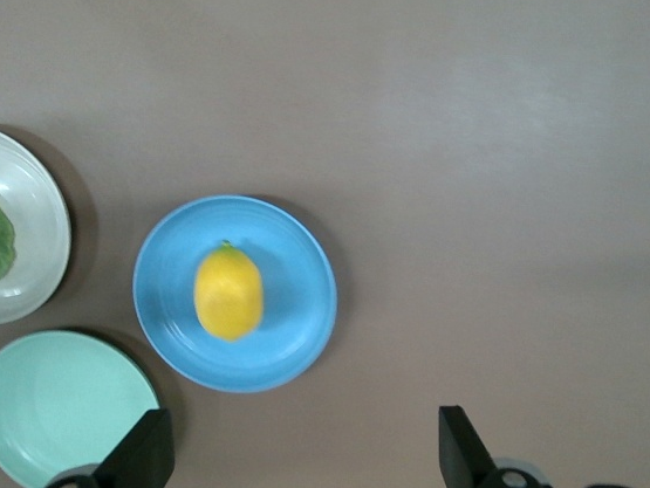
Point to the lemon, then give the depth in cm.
(228,294), 39.5 cm
